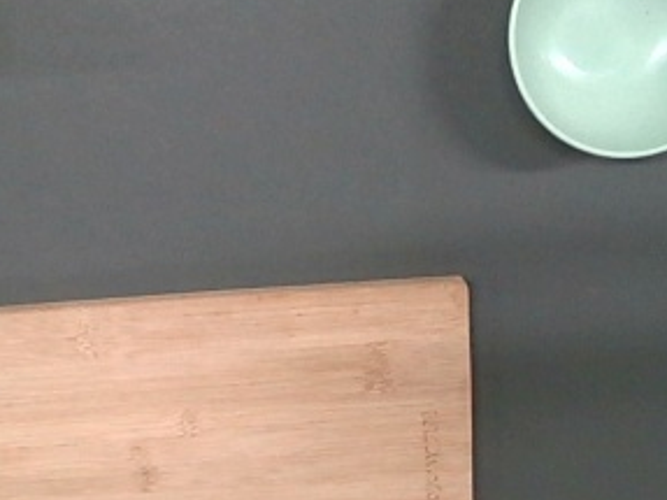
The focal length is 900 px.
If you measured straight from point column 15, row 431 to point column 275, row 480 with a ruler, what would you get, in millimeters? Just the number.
171
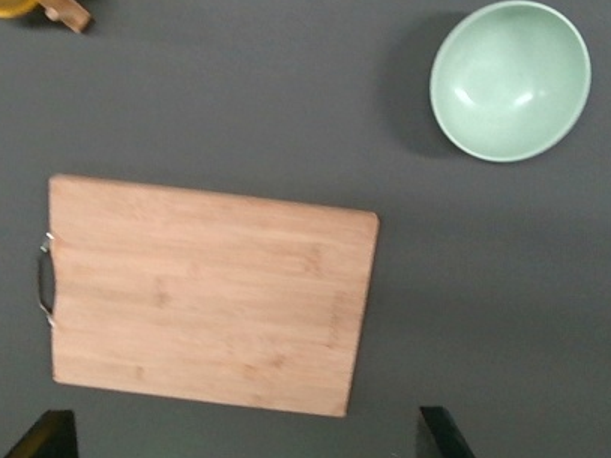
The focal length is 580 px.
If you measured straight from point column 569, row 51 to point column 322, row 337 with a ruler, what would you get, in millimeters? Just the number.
361
